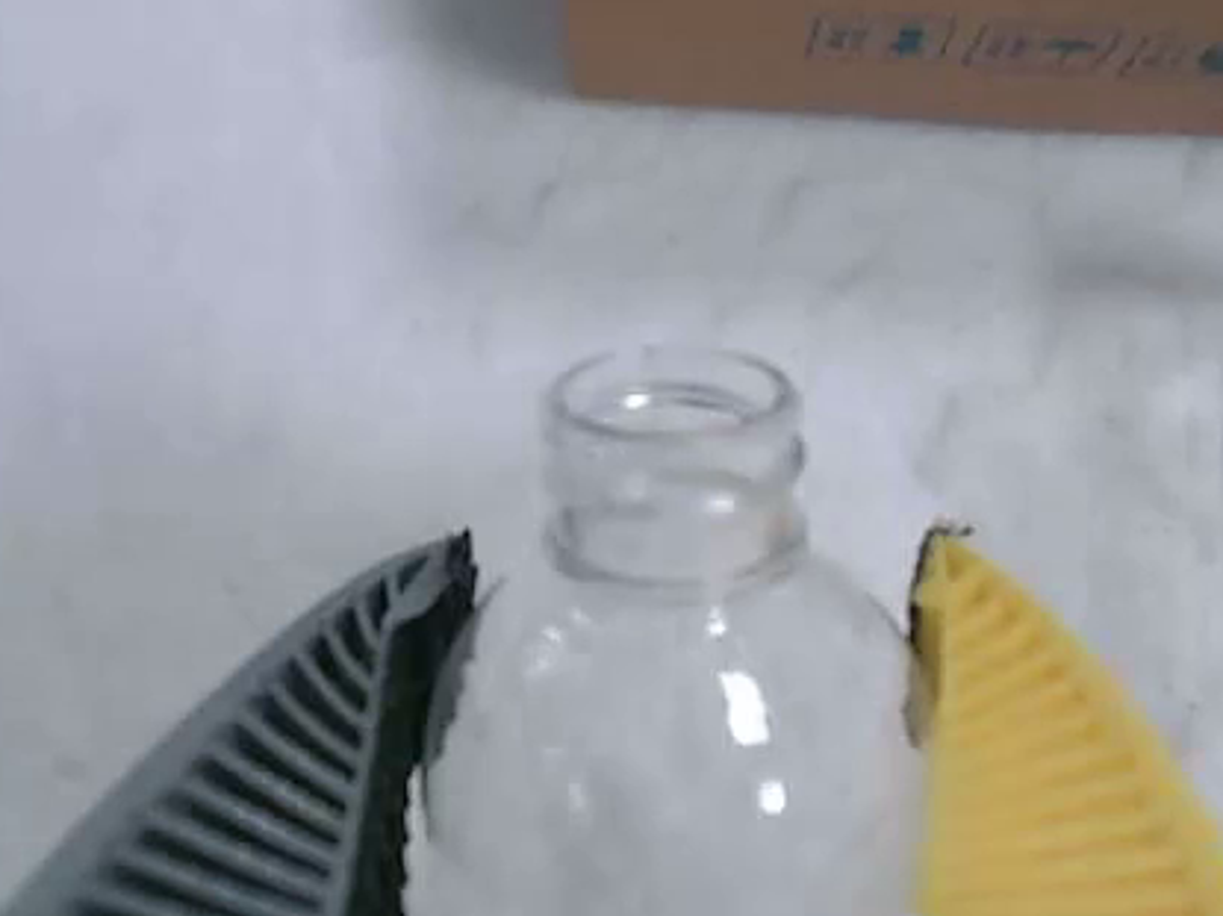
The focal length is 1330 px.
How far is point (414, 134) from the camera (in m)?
0.230
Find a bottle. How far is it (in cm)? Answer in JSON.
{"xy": [679, 781], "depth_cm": 10.6}
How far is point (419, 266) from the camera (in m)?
0.223
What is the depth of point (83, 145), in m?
0.231
